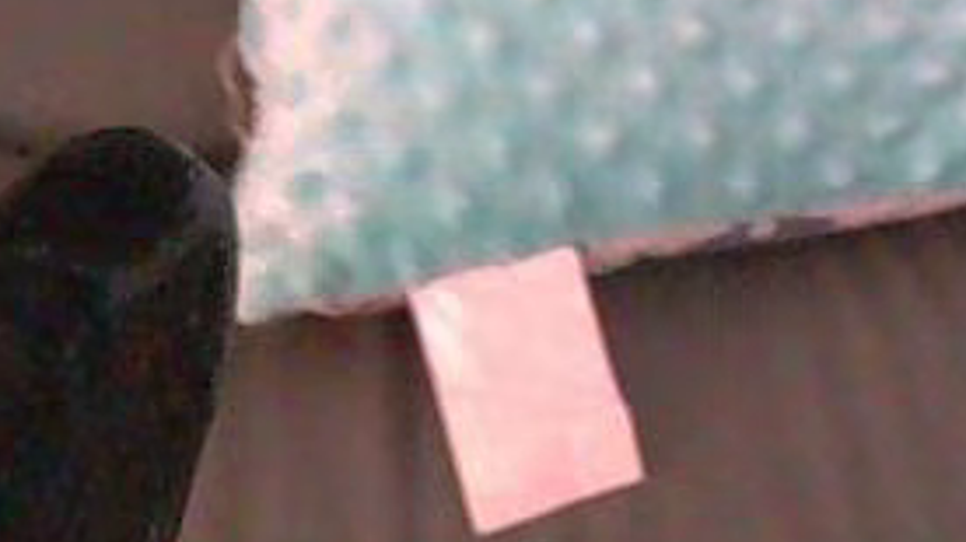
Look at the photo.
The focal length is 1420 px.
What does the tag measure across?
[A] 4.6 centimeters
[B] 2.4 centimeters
A
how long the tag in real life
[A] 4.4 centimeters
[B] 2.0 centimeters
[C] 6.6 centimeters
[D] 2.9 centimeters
C
